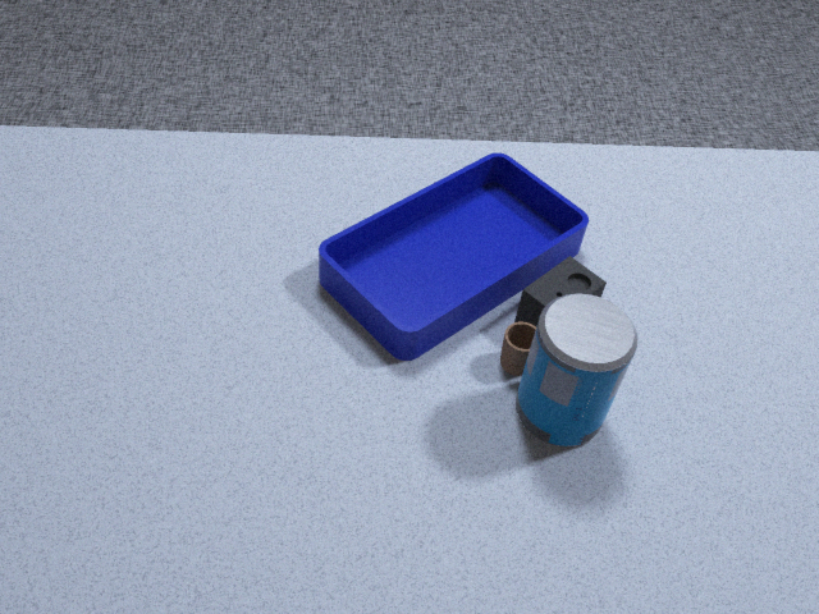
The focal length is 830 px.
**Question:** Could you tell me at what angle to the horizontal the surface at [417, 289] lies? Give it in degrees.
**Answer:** 0

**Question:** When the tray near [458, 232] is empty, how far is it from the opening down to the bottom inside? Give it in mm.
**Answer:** 34

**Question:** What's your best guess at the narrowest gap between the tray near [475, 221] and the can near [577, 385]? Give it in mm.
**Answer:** 77

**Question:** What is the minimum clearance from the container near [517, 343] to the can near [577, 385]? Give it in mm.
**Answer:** 5

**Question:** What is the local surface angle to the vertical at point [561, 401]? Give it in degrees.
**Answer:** 0

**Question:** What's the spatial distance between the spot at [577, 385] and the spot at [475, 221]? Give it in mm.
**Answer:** 272

